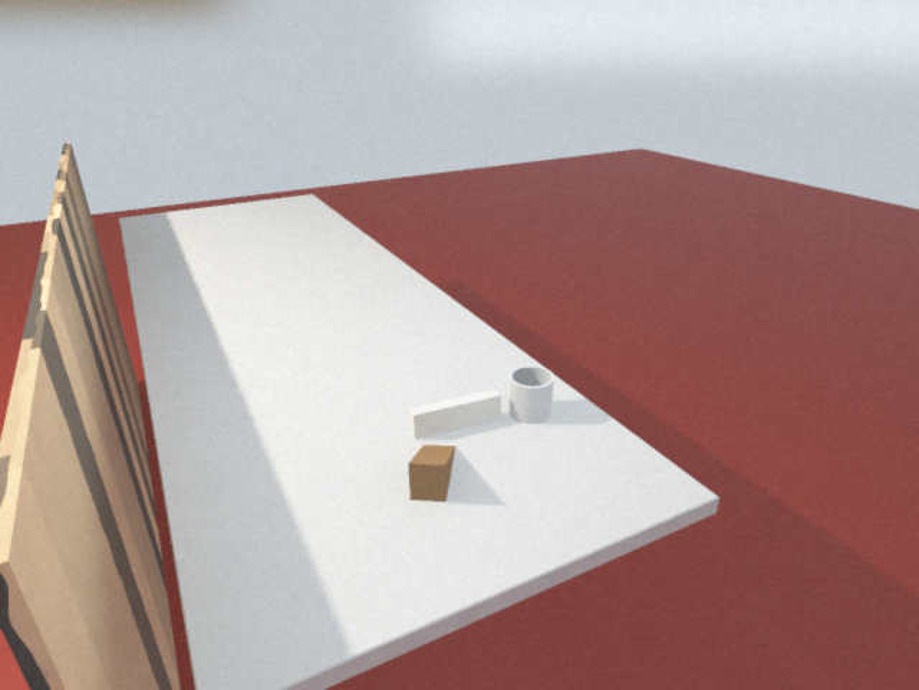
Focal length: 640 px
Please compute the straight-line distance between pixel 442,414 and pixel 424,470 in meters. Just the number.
0.161

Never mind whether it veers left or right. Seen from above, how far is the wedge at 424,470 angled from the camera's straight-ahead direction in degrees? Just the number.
6

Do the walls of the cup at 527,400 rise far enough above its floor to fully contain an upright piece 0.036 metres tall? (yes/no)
Yes

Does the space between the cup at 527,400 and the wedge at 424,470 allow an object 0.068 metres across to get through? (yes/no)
Yes

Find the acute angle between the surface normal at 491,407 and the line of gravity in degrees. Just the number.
90

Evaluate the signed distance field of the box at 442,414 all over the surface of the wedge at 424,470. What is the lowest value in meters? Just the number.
0.017

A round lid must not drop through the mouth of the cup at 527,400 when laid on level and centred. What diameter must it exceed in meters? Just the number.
0.063

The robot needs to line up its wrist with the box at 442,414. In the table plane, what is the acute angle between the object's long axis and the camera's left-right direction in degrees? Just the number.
22

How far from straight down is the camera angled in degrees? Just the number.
63

